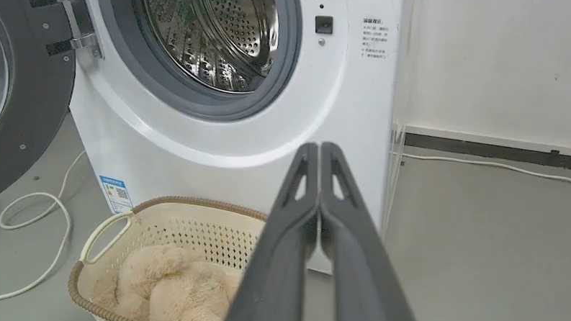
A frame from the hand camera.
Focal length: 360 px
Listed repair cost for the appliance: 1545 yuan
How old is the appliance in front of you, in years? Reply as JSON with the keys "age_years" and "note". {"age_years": null, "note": "can't tell its age from the photo"}
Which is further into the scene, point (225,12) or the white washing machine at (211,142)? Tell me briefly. Point (225,12), by depth.
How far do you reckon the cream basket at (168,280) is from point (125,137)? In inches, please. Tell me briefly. Just about 10.9 inches.
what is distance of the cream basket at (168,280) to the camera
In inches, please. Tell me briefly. The camera is 22.9 inches from the cream basket at (168,280).
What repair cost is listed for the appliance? 1545 yuan
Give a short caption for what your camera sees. Open washing machine beside a laundry basket
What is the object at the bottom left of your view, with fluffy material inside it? A cream basket
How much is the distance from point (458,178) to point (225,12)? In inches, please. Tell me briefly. Roughly 28.6 inches.
